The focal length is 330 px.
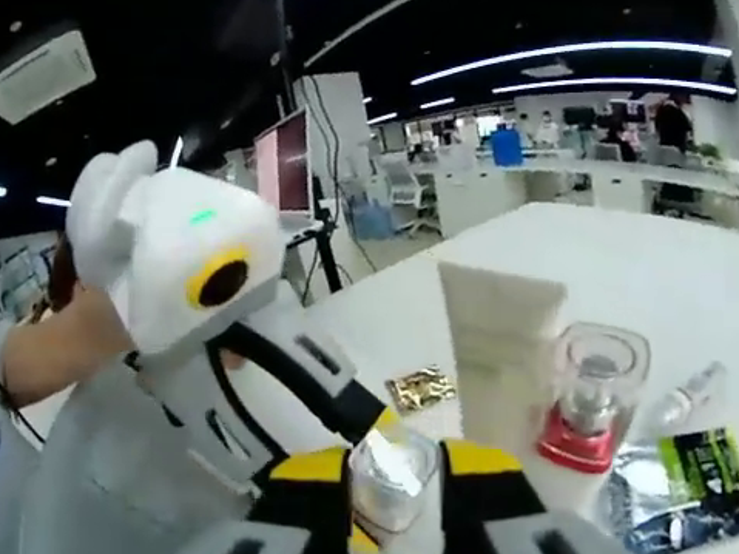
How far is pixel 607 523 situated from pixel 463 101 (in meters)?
5.930

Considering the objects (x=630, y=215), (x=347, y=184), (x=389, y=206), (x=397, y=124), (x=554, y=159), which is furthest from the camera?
(x=397, y=124)

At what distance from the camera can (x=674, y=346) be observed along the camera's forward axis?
0.251m

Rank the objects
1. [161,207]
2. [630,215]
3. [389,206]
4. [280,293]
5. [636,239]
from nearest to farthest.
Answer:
[161,207] → [280,293] → [636,239] → [630,215] → [389,206]

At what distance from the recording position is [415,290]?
57.0 cm

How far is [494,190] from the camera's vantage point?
8.334 ft

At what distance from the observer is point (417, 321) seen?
0.467 m

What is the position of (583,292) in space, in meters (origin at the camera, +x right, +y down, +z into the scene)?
(0.331, 0.019, 0.424)

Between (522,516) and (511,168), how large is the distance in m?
2.720

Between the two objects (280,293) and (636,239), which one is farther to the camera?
(636,239)

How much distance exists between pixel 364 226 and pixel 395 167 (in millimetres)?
757

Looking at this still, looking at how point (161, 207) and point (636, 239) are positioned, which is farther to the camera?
point (636, 239)

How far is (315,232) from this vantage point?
2.056ft

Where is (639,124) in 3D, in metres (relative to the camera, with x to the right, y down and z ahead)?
(3.264, -2.016, 2.641)

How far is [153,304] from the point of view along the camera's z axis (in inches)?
3.54

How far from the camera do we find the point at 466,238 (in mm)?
794

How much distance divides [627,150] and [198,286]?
3714 millimetres

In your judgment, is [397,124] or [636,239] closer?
[636,239]

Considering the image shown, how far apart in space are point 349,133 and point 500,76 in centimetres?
281.4

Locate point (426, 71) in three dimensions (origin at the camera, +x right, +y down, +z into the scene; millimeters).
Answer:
(842, -3381, 4484)

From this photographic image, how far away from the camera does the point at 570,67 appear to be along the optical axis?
139.51 inches

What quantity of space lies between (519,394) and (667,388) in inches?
10.15

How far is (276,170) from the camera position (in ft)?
2.337
